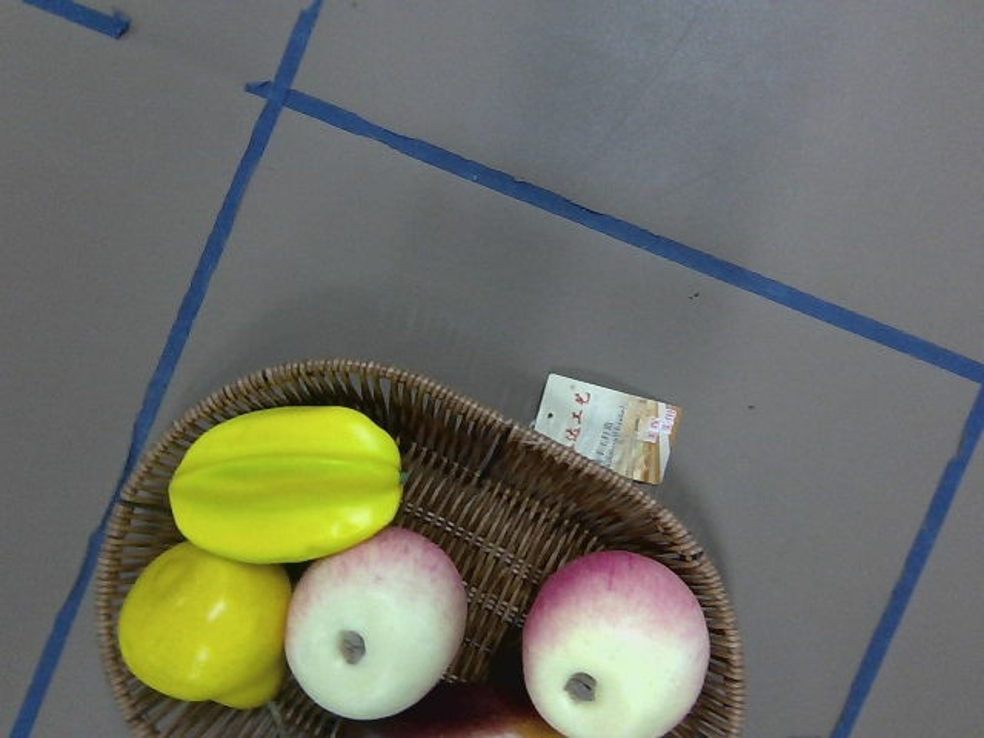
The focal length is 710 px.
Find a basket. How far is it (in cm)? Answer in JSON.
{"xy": [514, 503], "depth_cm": 36.0}
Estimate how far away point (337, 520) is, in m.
0.31
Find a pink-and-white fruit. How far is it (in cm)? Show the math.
Position in the image: (617, 641)
Opposite edges: (523, 644), (708, 644)
Span in the image = 708 - 523 = 185 px
Physical span: about 7.8 cm
Depth = focal length * physical span / span in the image = 710 * 7.8 / 185 = 29.9 cm
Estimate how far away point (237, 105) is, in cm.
37.3
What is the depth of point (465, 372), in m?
0.37
